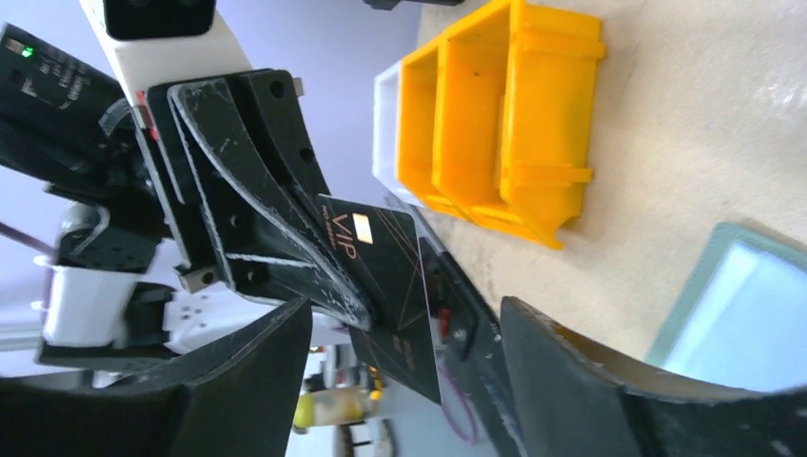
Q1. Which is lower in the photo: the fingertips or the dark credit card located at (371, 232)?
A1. the fingertips

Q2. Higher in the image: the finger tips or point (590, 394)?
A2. the finger tips

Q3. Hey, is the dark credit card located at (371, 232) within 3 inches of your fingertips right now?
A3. yep

